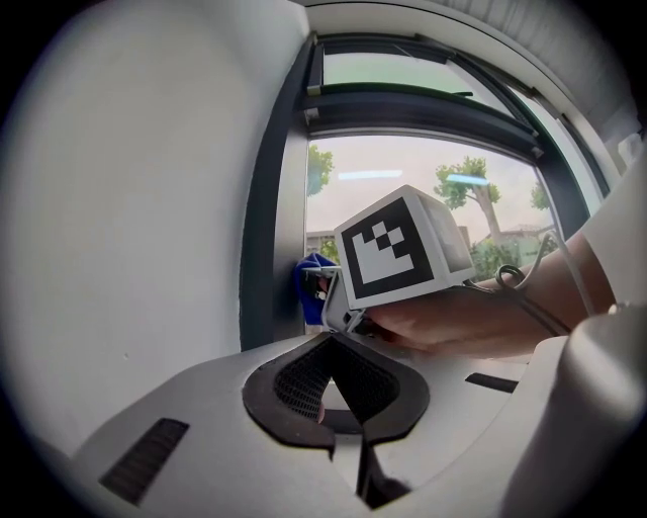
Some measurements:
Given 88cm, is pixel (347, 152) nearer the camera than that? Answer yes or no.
yes
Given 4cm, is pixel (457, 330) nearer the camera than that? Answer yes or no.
no
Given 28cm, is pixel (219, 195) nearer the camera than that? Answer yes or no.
yes
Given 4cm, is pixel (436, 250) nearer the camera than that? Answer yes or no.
no
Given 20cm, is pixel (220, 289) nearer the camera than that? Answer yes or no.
yes
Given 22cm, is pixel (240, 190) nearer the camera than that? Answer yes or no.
yes
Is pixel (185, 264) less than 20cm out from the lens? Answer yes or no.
yes
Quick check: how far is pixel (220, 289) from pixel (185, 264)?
around 4.4cm
